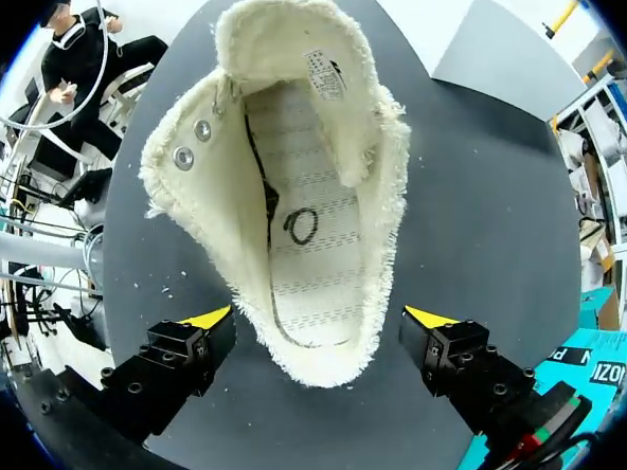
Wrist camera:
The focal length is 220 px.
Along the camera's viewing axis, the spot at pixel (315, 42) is 6.4 centimeters out.
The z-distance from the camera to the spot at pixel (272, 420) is 13.7 centimeters.
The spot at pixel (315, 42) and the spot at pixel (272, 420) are 24.5 centimeters apart.
